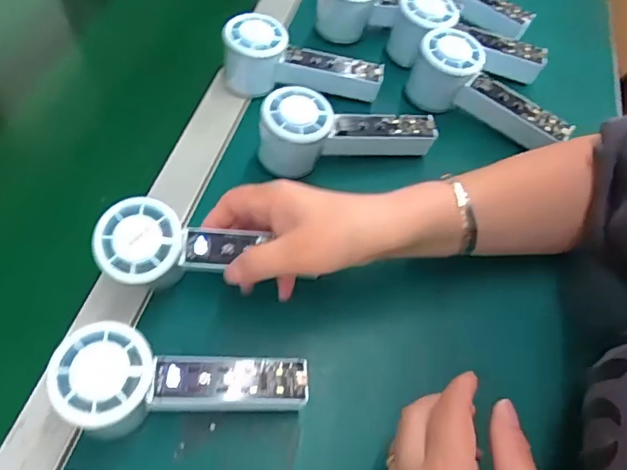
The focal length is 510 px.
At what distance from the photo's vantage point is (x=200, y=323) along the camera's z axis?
0.37 m

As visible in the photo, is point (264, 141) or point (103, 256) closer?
point (103, 256)

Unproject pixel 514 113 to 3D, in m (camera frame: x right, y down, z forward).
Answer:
(0.180, -0.111, 0.471)

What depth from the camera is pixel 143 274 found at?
0.33 m

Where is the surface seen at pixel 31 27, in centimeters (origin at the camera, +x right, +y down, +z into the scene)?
(-53.5, -39.3, 90.7)

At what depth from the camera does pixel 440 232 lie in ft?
1.17

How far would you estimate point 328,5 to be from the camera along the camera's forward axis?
0.53m

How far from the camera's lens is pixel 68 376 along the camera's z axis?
11.34 inches

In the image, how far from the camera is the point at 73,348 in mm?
296

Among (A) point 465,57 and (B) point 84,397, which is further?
(A) point 465,57

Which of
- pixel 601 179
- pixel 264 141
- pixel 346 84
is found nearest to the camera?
pixel 601 179

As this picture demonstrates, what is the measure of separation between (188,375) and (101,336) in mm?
58

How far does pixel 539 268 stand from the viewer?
395 mm

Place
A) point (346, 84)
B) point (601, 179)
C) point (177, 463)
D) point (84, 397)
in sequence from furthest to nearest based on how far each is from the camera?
point (346, 84) > point (601, 179) > point (177, 463) > point (84, 397)

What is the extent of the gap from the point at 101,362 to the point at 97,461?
6.7 cm

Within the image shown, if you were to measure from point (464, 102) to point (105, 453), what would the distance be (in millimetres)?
415

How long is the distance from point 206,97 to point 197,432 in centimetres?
29.3

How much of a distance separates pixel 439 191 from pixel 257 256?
0.14 metres

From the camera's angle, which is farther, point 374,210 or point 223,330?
point 223,330

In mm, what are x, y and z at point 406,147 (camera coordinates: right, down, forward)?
(82, -80, 461)

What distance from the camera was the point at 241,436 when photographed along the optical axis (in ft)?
1.13

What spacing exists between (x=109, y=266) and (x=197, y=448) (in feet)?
0.43

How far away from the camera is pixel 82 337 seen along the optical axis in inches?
11.77
